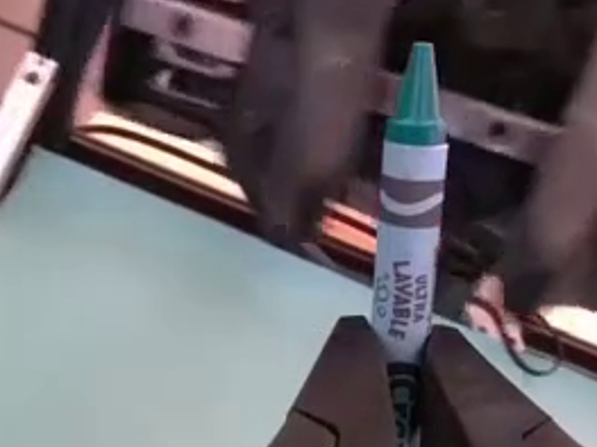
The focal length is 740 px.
the spot at (391, 289) vs the spot at (23, 87) farther	spot at (23, 87)
larger camera distance the spot at (112, 384) or the teal crayon located at (407, 198)	spot at (112, 384)
extra camera distance the spot at (44, 230) compared to the spot at (364, 323) (cm)	44.5
farther of the spot at (548, 41) and the spot at (307, 321)	spot at (307, 321)
Euclidean the teal crayon located at (407, 198)–the spot at (112, 384) (cm)	39.6
the spot at (548, 41) ↔ the spot at (364, 323) distance (cm)	10.6
